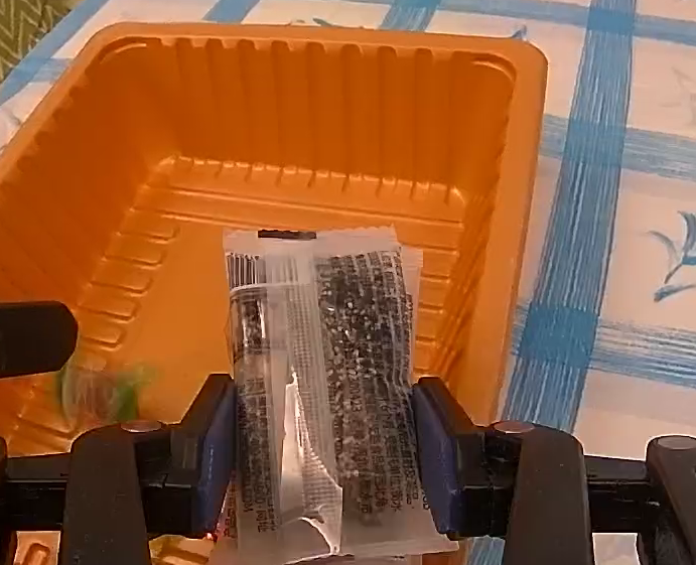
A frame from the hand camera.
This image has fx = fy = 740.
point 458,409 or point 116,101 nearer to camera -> point 458,409
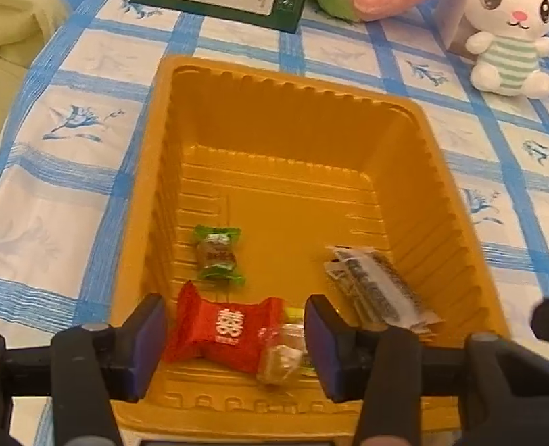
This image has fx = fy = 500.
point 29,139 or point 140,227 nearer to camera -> point 140,227
